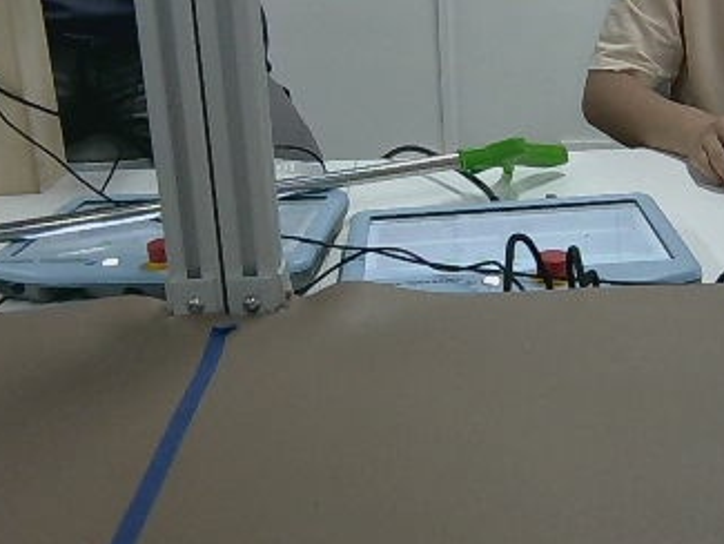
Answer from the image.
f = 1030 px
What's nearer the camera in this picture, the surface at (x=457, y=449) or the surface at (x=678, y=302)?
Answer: I'd say the surface at (x=457, y=449).
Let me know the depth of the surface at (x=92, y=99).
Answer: It's roughly 153.6 cm from the lens.
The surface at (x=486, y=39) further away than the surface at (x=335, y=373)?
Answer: yep
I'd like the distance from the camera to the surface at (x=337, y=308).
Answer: Approximately 61.7 cm.
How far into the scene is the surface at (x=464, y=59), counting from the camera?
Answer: Close to 244.0 cm.
